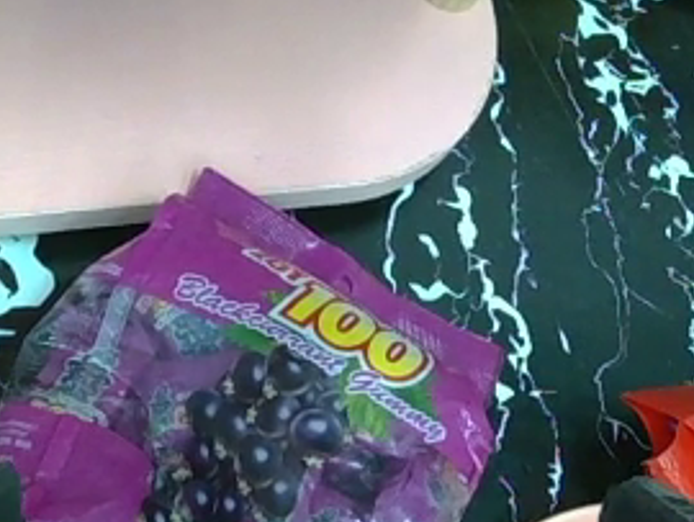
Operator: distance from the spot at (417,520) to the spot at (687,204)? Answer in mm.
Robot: ~252 mm
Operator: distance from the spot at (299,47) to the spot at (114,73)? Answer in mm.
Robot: ~74 mm
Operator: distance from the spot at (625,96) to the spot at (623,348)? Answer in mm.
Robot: ~132 mm
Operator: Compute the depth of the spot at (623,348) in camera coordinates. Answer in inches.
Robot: ~16.9 in
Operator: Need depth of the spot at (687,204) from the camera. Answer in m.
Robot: ~0.475 m
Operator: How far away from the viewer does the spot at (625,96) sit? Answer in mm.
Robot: ~490 mm
